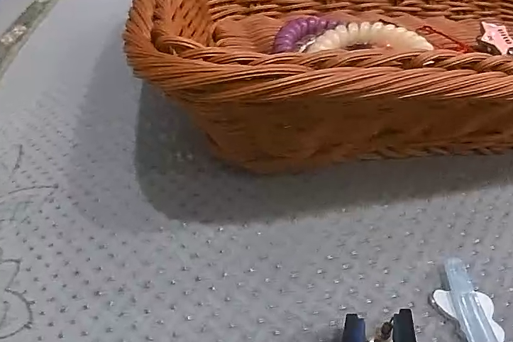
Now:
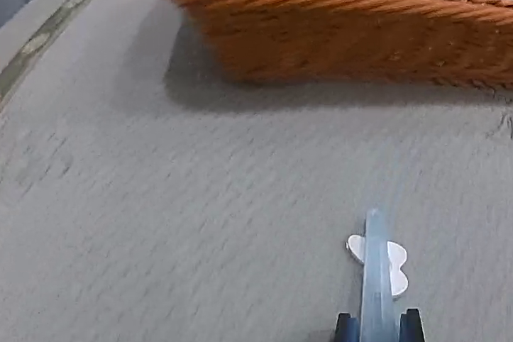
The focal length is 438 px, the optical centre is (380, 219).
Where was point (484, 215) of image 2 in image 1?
out of view
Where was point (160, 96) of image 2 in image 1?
[134, 193]
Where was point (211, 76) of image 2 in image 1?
[197, 156]
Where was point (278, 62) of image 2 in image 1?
[295, 150]
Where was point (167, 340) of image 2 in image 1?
out of view
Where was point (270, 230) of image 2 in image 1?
out of view
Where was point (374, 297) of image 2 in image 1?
out of view
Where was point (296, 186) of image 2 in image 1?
out of view
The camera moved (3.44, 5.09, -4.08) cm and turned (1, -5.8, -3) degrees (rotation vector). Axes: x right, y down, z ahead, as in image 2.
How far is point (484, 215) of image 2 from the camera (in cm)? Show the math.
Same point in image 1: out of view, so can't triangulate
Depth: about 17.2 cm
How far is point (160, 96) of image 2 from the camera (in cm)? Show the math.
Same point in image 1: (134, 193)
Lens distortion: too large to triangulate
Depth: about 19.7 cm
